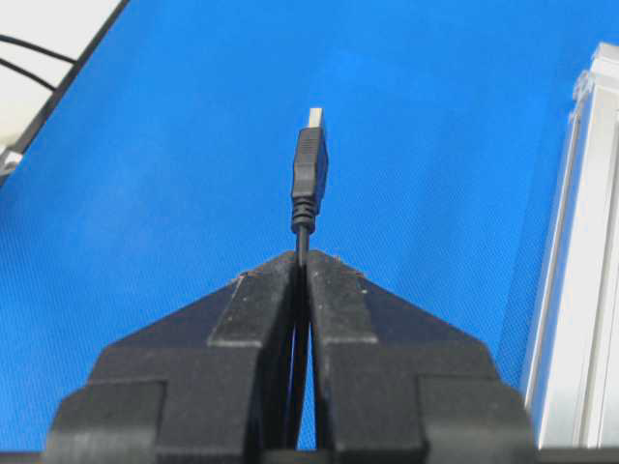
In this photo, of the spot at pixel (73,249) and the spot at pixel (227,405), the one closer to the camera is the spot at pixel (227,405).
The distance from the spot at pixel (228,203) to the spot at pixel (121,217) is 0.044 metres.
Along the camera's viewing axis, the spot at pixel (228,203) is 0.263 metres out.
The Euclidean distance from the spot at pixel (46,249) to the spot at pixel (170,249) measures 0.049 metres.
